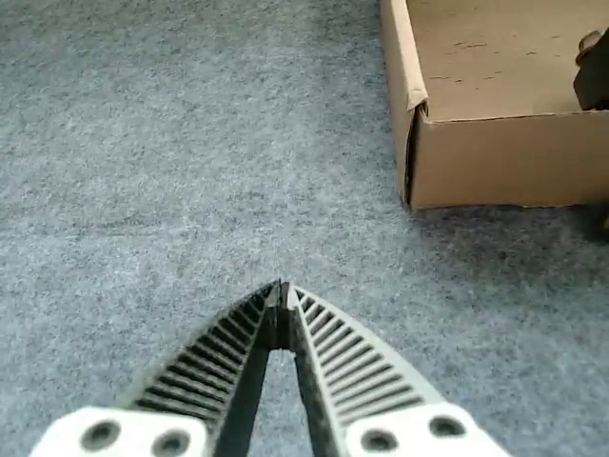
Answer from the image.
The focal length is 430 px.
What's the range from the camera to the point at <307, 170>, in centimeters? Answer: 21.8 cm.
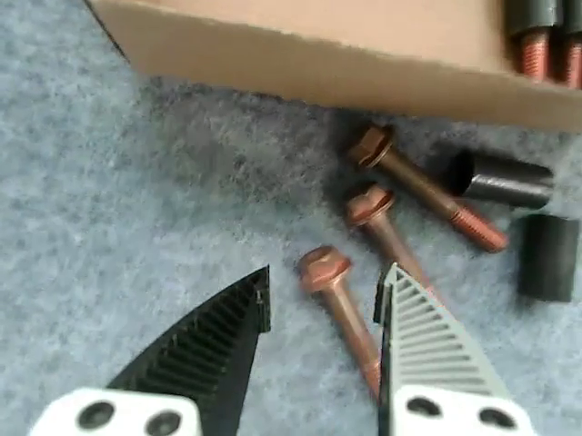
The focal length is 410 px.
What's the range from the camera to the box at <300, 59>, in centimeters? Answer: 10.0 cm.
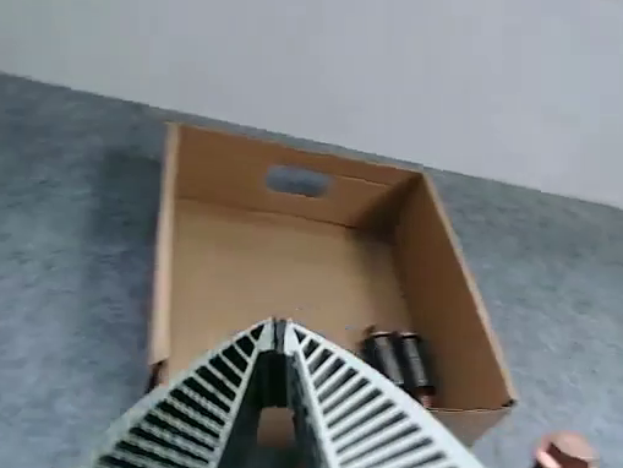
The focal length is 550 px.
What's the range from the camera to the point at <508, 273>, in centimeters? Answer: 47.6 cm.
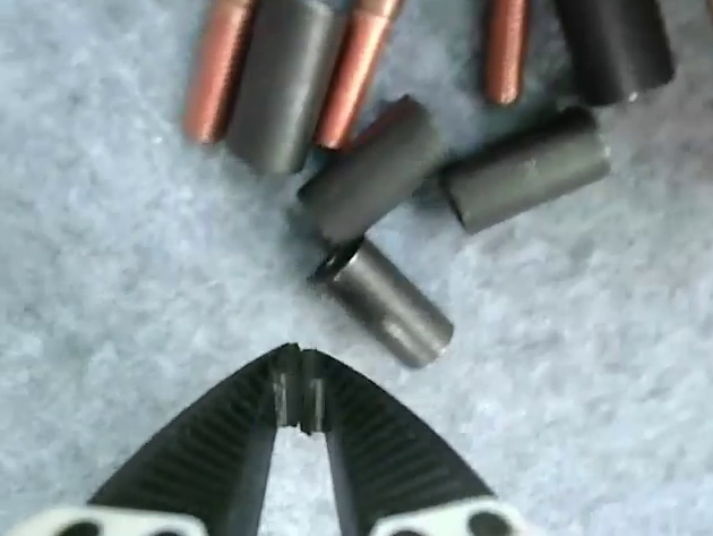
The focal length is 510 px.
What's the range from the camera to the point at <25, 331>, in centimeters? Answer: 13.5 cm.
